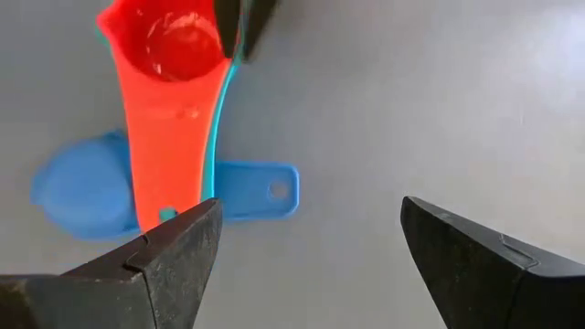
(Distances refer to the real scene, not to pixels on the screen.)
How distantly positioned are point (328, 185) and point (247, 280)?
2.65 inches

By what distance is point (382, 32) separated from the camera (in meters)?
0.202

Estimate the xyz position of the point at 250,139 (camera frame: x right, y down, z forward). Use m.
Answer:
(-0.023, -0.013, 0.173)

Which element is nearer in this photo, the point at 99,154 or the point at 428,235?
the point at 428,235

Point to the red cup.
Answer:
(169,55)

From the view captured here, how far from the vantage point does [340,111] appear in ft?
0.602

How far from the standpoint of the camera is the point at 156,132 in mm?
134

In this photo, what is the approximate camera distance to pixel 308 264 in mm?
159

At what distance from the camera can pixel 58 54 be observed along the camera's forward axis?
0.172 metres

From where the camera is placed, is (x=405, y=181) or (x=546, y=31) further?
(x=546, y=31)

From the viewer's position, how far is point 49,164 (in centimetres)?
14.1

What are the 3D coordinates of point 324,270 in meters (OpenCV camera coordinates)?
(0.018, 0.057, 0.159)

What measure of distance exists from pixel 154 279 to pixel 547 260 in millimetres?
84

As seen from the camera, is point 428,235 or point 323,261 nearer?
point 428,235

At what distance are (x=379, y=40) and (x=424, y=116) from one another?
0.059 meters

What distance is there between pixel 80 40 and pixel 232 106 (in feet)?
0.324

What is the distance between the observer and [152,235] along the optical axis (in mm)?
75

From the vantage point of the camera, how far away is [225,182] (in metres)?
0.162
